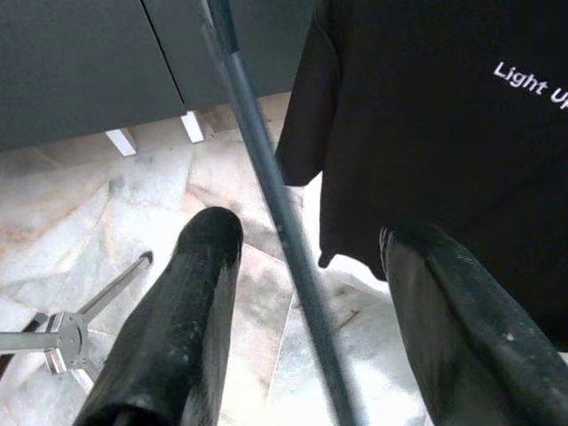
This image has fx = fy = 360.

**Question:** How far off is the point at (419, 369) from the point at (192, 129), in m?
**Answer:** 0.966 m

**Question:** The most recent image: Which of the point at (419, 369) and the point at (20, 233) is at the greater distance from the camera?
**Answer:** The point at (20, 233)

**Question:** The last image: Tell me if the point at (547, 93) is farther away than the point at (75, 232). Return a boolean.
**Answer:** False

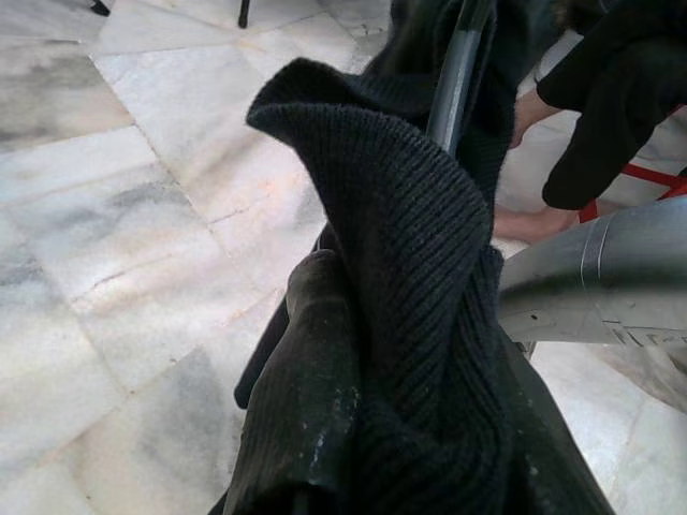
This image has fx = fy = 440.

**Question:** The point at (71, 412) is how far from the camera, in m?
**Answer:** 0.700 m

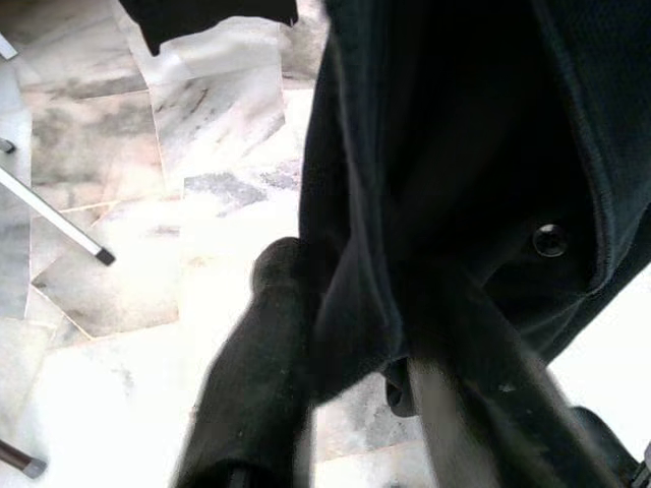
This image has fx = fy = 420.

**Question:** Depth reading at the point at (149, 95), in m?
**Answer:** 1.070 m

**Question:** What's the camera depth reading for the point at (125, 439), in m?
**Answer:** 0.718 m

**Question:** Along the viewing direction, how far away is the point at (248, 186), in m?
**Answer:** 0.918 m

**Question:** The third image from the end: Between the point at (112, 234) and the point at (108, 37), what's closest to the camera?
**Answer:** The point at (108, 37)

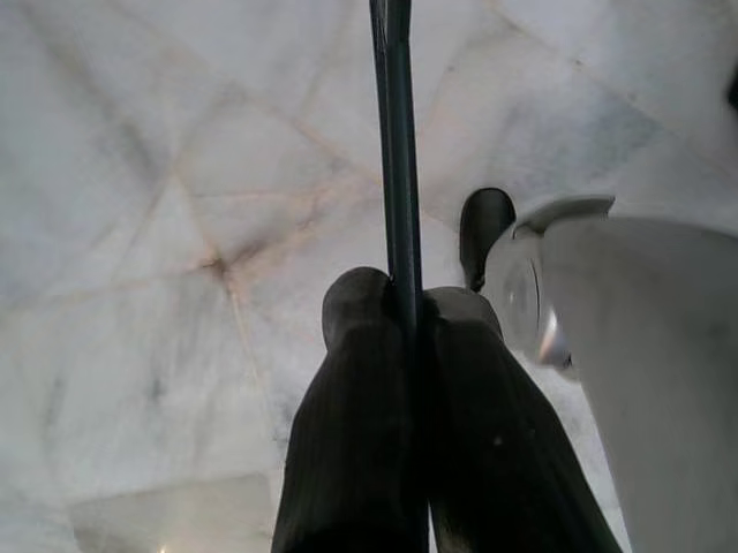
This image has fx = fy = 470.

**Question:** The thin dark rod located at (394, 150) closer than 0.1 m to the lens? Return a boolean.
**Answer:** True

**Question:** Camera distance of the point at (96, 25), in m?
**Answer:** 0.634 m

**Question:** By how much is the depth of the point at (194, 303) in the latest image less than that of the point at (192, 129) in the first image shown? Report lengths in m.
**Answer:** 0.299 m

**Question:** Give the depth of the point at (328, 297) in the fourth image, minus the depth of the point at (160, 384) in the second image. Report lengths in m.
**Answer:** -0.642 m

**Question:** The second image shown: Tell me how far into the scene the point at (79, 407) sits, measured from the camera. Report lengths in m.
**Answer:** 0.705 m

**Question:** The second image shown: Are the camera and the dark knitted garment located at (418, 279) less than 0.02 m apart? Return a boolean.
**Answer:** False

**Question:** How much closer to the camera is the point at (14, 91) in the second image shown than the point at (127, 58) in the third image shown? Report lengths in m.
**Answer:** 0.188 m

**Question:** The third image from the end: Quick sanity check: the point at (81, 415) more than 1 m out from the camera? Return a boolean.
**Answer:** False

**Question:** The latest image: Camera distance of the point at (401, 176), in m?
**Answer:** 0.084 m

